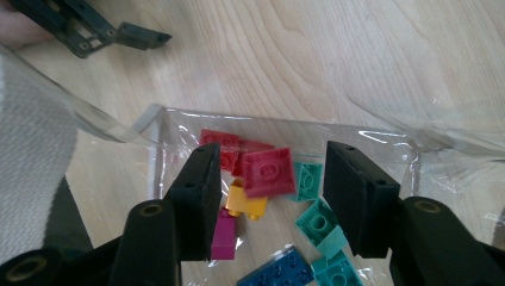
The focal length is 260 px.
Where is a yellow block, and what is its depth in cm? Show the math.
Position in the image: (241, 205)
Edges: (228, 195), (266, 205)
Apparent span = √((266 − 228)² + (205 − 195)²) = 39 px
Real span ≈ 3.1 cm
Distance from the camera = focal length × real span / apparent span = 260 × 3.1 / 39 = 20.7 cm
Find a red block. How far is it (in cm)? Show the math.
Position in the image: (267, 166)
Edges: (244, 176), (293, 170)
Apparent span = √((293 − 244)² + (176 − 170)²) = 49 px
Real span ≈ 3.9 cm
Distance from the camera = focal length × real span / apparent span = 260 × 3.9 / 49 = 20.7 cm
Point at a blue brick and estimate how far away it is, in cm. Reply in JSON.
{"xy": [286, 271], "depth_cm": 22.6}
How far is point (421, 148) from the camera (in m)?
0.225
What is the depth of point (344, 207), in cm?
8.6
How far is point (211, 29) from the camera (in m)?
0.235
